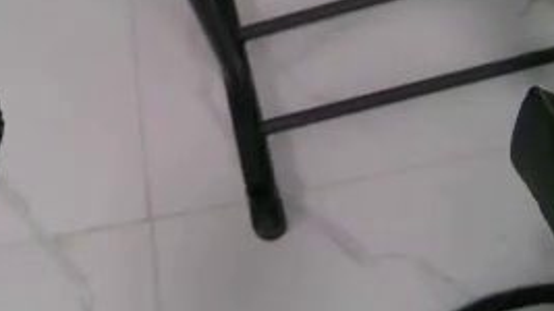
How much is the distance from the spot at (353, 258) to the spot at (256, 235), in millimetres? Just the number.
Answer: 118
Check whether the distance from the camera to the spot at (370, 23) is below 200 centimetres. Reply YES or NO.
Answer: YES
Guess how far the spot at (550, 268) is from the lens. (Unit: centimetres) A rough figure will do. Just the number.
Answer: 77
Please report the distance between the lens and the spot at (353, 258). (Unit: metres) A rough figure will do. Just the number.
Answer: 0.80
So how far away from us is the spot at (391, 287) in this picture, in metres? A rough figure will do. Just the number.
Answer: 0.79
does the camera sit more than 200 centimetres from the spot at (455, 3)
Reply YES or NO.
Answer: NO
